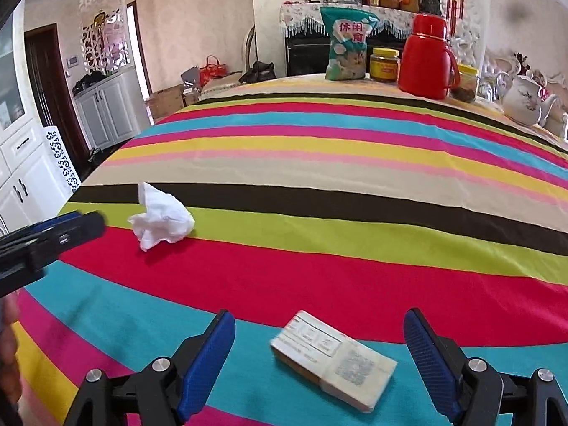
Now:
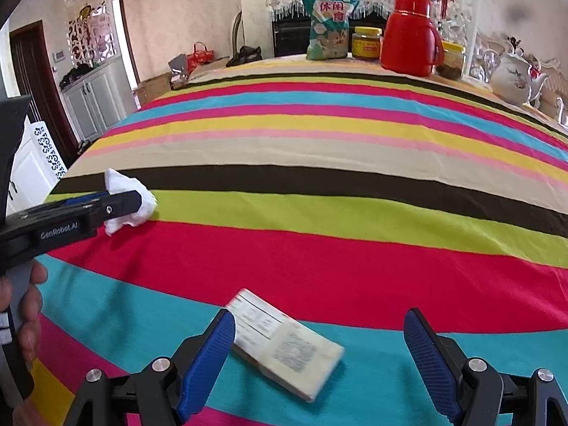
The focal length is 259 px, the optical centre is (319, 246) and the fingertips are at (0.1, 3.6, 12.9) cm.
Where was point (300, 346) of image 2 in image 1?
[359, 362]
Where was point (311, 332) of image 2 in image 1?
[368, 350]
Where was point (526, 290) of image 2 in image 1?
[543, 307]
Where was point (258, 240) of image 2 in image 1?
[303, 262]
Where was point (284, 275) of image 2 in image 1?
[333, 297]
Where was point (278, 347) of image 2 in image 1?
[339, 364]
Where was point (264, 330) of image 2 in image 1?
[325, 349]
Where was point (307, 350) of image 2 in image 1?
[365, 365]
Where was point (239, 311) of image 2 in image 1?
[298, 331]
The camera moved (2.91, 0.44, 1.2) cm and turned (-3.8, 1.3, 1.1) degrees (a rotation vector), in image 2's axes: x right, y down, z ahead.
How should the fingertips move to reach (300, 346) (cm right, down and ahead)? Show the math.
In image 1: (359, 362)
Lens distortion: too large to triangulate
Depth ≈ 12.2 cm
Right of the camera ≈ -0.9 cm
Down from the camera ≈ 5.0 cm
From the fingertips = (right, down, depth) - fingertips = (-0.9, 5.0, 12.2) - (0.1, 3.6, 12.9) = (-1.0, 1.4, -0.7) cm
Between the fingers? maybe
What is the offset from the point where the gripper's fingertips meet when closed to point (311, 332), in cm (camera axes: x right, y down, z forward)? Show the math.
In image 1: (368, 350)
Lens distortion: small
Without the rotation = (368, 350) rotated by (3.8, -1.3, -1.1) degrees = (363, 329)
Disparity in x = 363 - 311 = 52 px
Pixels from centre = 363 - 319 = 44 px
Depth = (focal length · move right - pixels from centre · move ahead) / disparity = (259 · 2.91 - 44 · 1.2) / 52 = (753.69 - 52.8) / 52 = 700.89 / 52 = 13.5 cm
Right of the camera ≈ -0.4 cm
Down from the camera ≈ 4.7 cm
From the fingertips = (right, down, depth) - fingertips = (-0.4, 4.7, 13.5) - (0.1, 3.6, 12.9) = (-0.5, 1.1, 0.6) cm
Between the fingers? maybe
